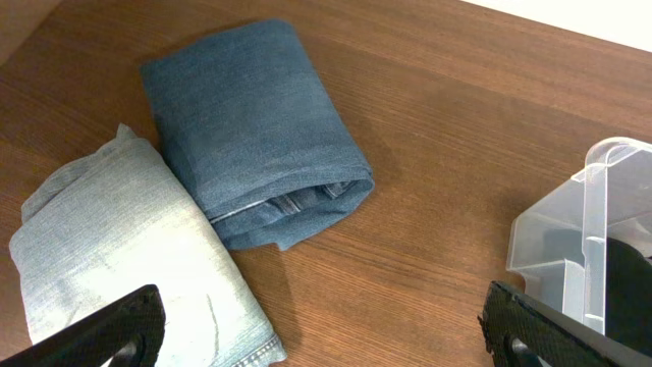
1. When the pale grey cloth seen at column 116, row 234 is dragged toward the photo's centre, which side of it leads, left or right?
A) left
B) right
B) right
2. Is the pale grey cloth seen at column 116, row 234 closest to the left or right edge of the photo?
A) left
B) right
A) left
